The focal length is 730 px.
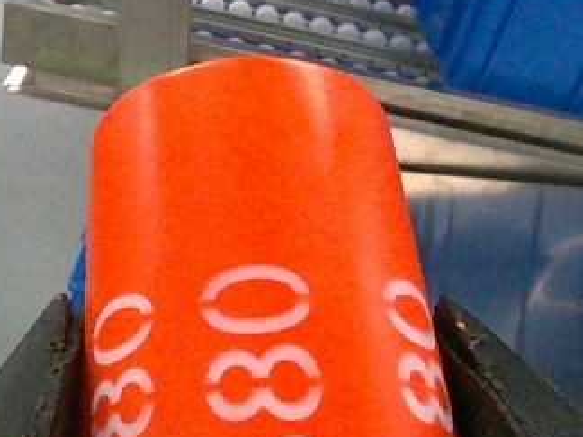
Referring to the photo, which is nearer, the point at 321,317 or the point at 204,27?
the point at 321,317

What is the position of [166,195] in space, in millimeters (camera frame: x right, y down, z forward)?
(-15, -3, 87)

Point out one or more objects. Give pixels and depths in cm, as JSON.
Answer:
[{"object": "orange cylindrical capacitor", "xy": [252, 312], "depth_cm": 7.8}]

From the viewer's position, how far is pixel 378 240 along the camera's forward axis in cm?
8.7

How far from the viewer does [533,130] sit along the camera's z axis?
78.3 cm

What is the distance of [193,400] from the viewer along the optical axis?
75mm

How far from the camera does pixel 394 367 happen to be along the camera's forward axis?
0.263 feet

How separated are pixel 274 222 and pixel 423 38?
0.98 meters

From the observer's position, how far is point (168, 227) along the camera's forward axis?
8.4 cm

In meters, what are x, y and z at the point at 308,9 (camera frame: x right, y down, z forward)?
(0.022, -0.293, 1.009)

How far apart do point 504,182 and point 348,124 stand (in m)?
0.69

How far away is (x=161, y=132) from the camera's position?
0.09m

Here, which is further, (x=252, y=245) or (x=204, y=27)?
(x=204, y=27)

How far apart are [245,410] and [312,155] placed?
31 millimetres

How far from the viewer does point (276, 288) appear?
0.261ft

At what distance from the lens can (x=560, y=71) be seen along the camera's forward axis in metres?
0.81

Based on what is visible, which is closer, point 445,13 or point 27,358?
point 27,358
